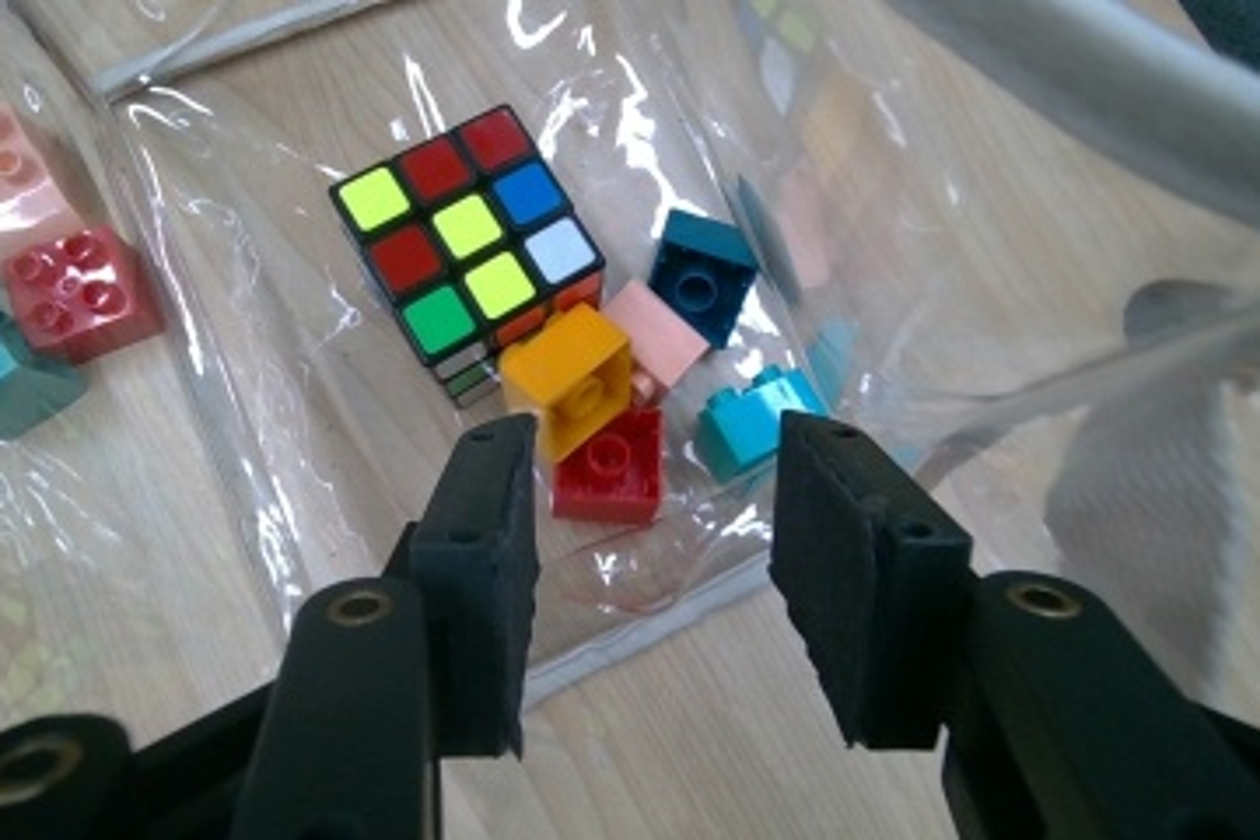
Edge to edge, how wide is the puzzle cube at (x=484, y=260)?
Around 5.4 centimeters across.
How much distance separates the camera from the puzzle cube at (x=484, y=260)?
Looks like 20.0 centimeters.
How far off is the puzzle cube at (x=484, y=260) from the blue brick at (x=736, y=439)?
Somewhere around 8.9 centimeters.
